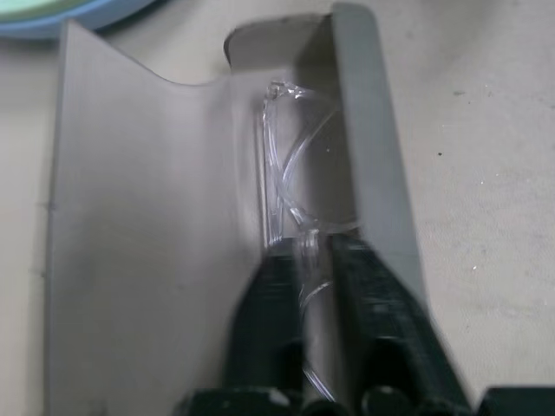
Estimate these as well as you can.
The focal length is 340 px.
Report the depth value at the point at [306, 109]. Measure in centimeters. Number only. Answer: 13.1
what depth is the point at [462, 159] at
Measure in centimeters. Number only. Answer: 13.2
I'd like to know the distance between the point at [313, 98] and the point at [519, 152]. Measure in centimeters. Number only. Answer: 8.2
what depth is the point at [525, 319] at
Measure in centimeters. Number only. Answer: 11.8
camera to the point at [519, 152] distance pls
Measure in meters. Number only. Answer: 0.131
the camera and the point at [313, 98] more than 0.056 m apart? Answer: yes
